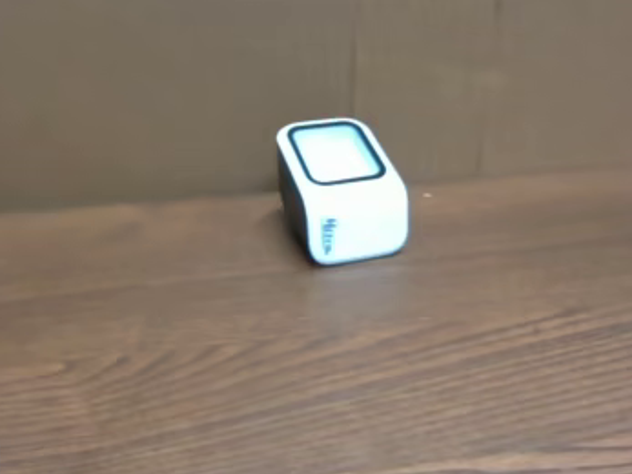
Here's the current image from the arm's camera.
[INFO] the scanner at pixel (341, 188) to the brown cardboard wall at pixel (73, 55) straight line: 28.3 cm.
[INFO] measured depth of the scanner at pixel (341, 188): 47.9 cm.
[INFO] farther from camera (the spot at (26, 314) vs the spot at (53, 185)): The spot at (53, 185).
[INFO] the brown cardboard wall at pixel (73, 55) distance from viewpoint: 53.8 cm.
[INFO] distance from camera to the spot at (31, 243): 52.9 cm.
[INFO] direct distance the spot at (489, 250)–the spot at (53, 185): 42.6 cm.
